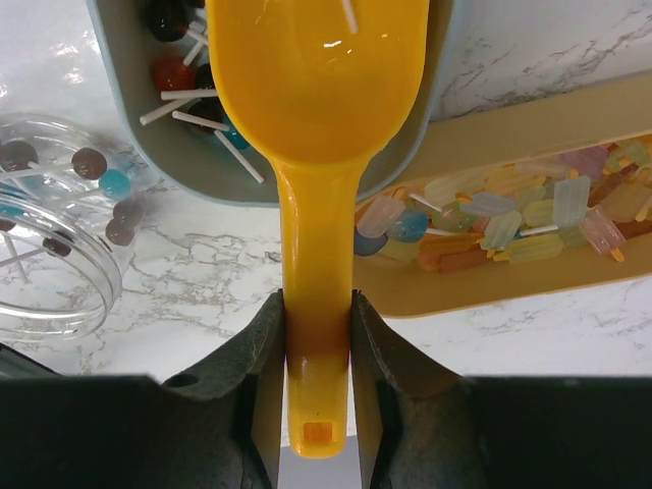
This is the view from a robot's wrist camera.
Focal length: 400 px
Question: Based on this photo, what's the distance between the tan tray at (479, 293) and the orange scoop at (317, 92)? A rough figure will do. Write numbers in words.
Answer: One hundred sixty-six millimetres.

Question: What's the z-distance of the tan tray at (479, 293) from the camera? A rough figure will do. Write numbers in words.
Answer: Two hundred twenty-three millimetres.

Question: Depth check: is the grey-blue tray at (195, 183) in front of the orange scoop at (317, 92) from the camera's point of view? Answer yes or no.
Answer: No.

Question: How far is it from the grey-blue tray at (195, 183) over to the spot at pixel (324, 389)? A rough figure will do. Write numbers in words.
Answer: Ninety-one millimetres.

Question: Distance of the spot at pixel (356, 68) from camera < 60 millimetres? Answer yes or no.
Answer: No.

Question: Need depth of the spot at pixel (73, 421) from the camera. A rough figure will do. Write numbers in words.
Answer: Thirty-two millimetres.

Question: What's the distance from my viewpoint to the spot at pixel (324, 389)? A rough figure will do. Write numbers in words.
Answer: One hundred thirty-five millimetres.

